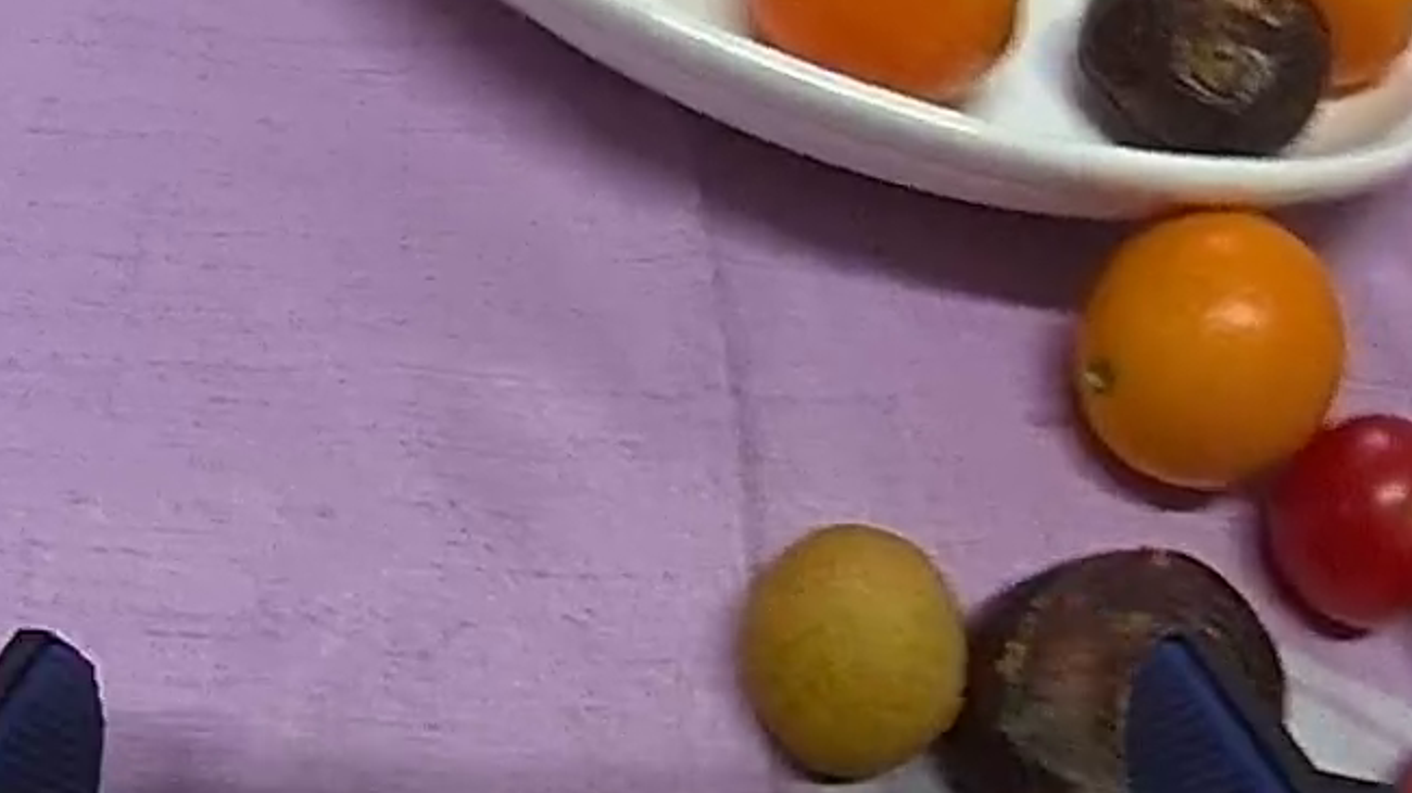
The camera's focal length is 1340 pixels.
Scanning the picture left to right like English text, which would you reach first, the red tomato at (1371, 518) or the small yellow fruit at (852, 635)?
1) the red tomato 2) the small yellow fruit
-> 2
In a mirror-image copy of this picture, where would the red tomato at (1371, 518) be relative to the small yellow fruit at (852, 635): right or left?
1) right 2) left
-> 2
